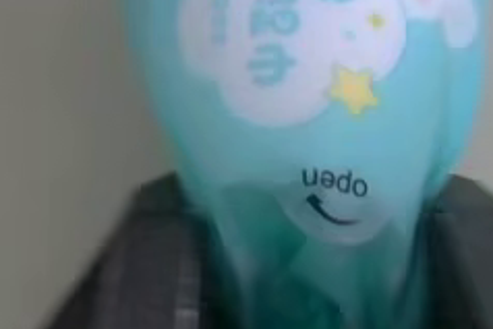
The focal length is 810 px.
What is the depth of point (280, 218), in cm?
7.6
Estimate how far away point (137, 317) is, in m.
0.067
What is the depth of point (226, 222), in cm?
7.8
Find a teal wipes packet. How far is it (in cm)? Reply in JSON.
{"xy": [311, 25], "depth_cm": 8.1}
